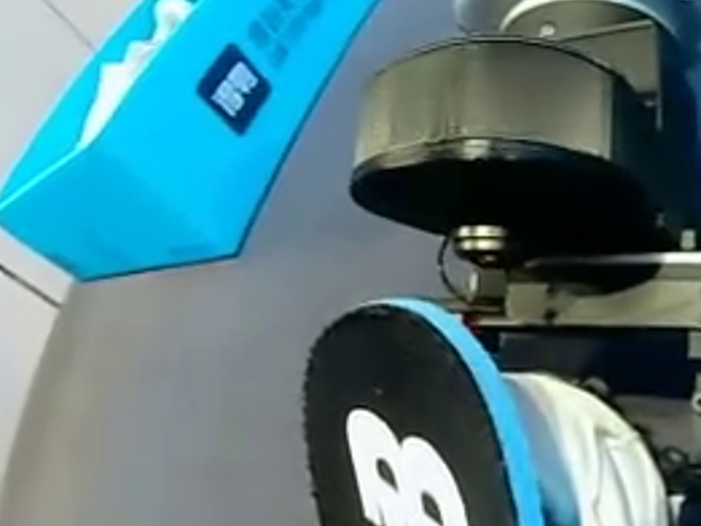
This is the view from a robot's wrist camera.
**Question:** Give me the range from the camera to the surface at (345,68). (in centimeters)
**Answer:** 49.1

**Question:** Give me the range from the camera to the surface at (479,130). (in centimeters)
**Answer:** 10.3

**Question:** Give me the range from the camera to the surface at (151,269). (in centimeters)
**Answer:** 49.7

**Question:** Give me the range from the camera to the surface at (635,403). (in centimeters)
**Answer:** 19.4

